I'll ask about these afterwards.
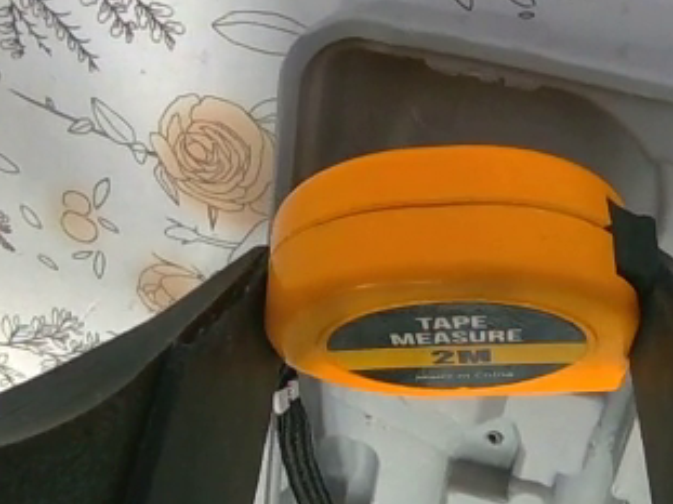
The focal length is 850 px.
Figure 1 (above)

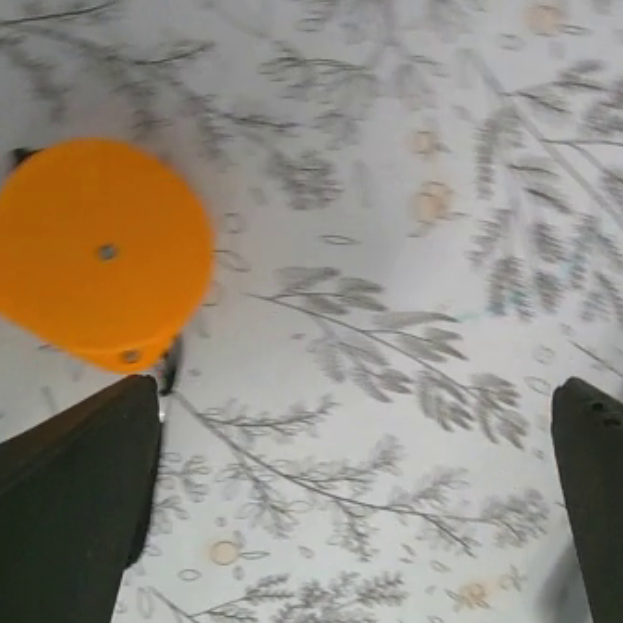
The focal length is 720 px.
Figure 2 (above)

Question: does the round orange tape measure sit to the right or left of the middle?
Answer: Left.

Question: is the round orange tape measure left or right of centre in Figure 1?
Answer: Right.

